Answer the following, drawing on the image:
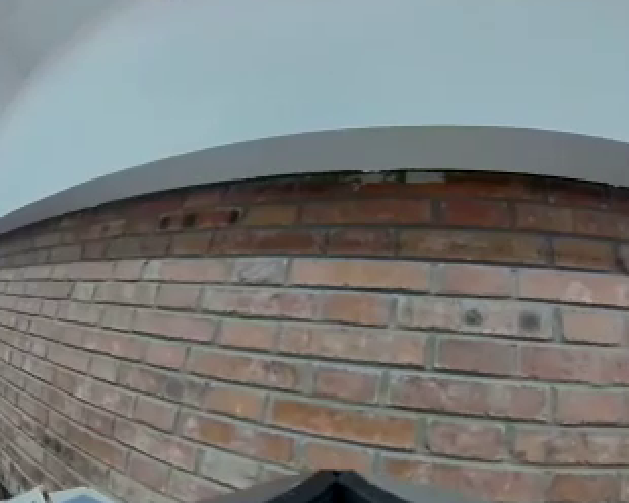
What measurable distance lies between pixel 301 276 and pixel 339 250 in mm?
78

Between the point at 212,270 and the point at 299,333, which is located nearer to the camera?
the point at 299,333

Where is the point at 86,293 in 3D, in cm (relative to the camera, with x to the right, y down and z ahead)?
(-60.1, 8.2, 70.9)

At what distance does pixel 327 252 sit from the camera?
0.52 m

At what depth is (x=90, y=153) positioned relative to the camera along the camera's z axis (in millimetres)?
713

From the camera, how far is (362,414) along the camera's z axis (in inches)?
15.34

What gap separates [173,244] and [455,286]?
57.0 cm

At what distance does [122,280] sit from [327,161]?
0.54 meters

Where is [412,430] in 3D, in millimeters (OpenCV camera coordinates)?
(136, 243, 358)

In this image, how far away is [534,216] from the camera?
430mm

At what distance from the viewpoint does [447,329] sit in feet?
1.33

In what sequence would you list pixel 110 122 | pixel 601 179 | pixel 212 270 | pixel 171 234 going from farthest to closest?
pixel 110 122 → pixel 171 234 → pixel 212 270 → pixel 601 179

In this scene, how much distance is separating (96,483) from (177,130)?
76.6 cm

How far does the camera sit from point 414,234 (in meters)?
0.48

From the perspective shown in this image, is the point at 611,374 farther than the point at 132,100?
No

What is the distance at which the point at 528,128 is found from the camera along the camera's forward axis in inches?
13.79

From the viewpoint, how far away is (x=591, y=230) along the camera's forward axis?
1.280ft

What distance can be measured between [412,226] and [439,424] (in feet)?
1.02

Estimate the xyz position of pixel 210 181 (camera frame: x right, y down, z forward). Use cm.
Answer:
(-20.8, -14.4, 61.5)

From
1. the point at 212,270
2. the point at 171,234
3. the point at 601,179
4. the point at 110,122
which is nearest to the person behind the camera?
the point at 601,179

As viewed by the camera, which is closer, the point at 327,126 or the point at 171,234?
the point at 327,126

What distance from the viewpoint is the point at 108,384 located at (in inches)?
22.21

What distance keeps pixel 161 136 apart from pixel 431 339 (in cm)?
62.7
